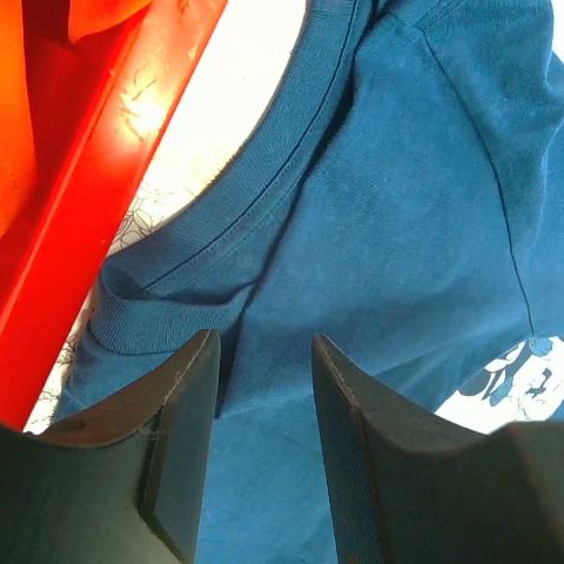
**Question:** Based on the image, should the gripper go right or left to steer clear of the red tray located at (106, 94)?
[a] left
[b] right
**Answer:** b

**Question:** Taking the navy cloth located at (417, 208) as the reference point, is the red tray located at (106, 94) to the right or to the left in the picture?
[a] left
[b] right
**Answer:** a

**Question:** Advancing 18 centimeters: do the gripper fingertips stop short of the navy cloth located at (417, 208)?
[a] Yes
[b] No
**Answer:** b

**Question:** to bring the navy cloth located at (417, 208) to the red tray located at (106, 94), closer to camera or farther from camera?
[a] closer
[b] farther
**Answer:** a

